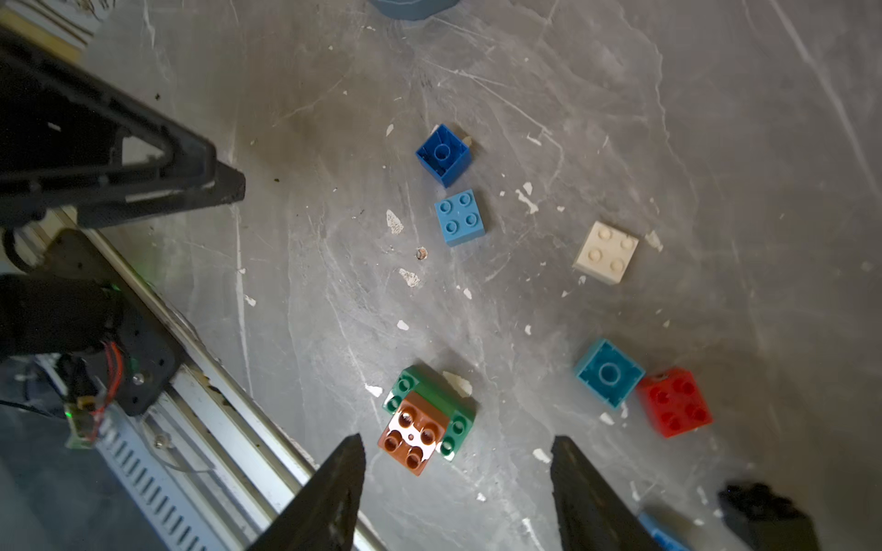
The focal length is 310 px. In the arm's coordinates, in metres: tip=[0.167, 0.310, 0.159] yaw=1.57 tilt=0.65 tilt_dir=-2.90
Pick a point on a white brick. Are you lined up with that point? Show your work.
White brick: pixel (607, 249)
Spot straight below the gripper: (486, 379)
Gap right in the picture ≈ 0.088 m
Gap up in the picture ≈ 0.089 m
Picture right, in the arm's axes = (cos(yaw), sin(yaw)) = (cos(1.57), sin(1.57)) = (0.001, 1.000)
Picture up, in the arm's axes = (-sin(yaw), cos(yaw)) = (-1.000, 0.001)
Move = gap right × picture right + gap up × picture up = 0.088 × (0.001, 1.000) + 0.089 × (-1.000, 0.001) = (-0.089, 0.088) m
Goal = tip + move = (0.167, 0.310) + (-0.089, 0.088) = (0.078, 0.398) m
Length of the move = √((-0.089)² + 0.088²) = 0.125 m
Lined up (within 0.02 m)? 0.125 ≥ 0.02, so no
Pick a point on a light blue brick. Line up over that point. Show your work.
Light blue brick: pixel (457, 213)
Spot straight below the gripper: (486, 379)
Gap right in the picture ≈ -0.020 m
Gap up in the picture ≈ 0.119 m
Picture right, in the arm's axes = (cos(yaw), sin(yaw)) = (cos(1.57), sin(1.57)) = (0.001, 1.000)
Picture up, in the arm's axes = (-sin(yaw), cos(yaw)) = (-1.000, 0.001)
Move = gap right × picture right + gap up × picture up = -0.020 × (0.001, 1.000) + 0.119 × (-1.000, 0.001) = (-0.119, -0.020) m
Goal = tip + move = (0.167, 0.310) + (-0.119, -0.020) = (0.048, 0.290) m
Length of the move = √((-0.119)² + (-0.020)²) = 0.121 m
Lined up to begin with (within 0.02 m)? 0.121 ≥ 0.02, so no
